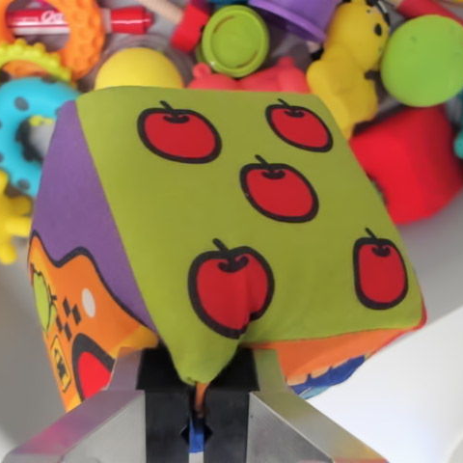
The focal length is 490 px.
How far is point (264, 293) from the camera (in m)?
0.105
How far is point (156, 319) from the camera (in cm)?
9.8
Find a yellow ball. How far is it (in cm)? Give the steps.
Position in the image: (132, 67)
Opposite edges: (100, 68), (175, 67)
Size in pixels = √((175 − 100)² + (68 − 67)²) = 75 px
Actual size ≈ 5.0 cm
Distance from the camera = focal length × actual size ÷ size in pixels = 490 × 5.0 ÷ 75 = 32.7 cm
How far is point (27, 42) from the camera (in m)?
0.361
